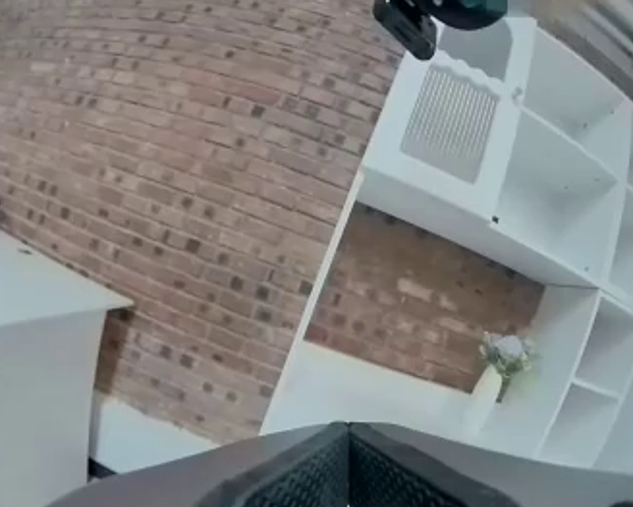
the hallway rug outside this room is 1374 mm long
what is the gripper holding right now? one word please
nothing
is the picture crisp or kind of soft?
it's kind of soft and a bit blurry, without much fine detail.
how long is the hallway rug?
the hallway rug is 1374 mm long.
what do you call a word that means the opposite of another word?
a word that means the opposite of another is called an antonym.
What's the range from the camera to the brick wall seen at 170,116? Tell me briefly.
Roughly 88.8 cm from the viewpoint.
Estimate the true distance between the brick wall seen at 170,116 and pixel 168,130. Tell me briefly.
They're about 4.9 cm apart.
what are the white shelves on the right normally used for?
storing or displaying things
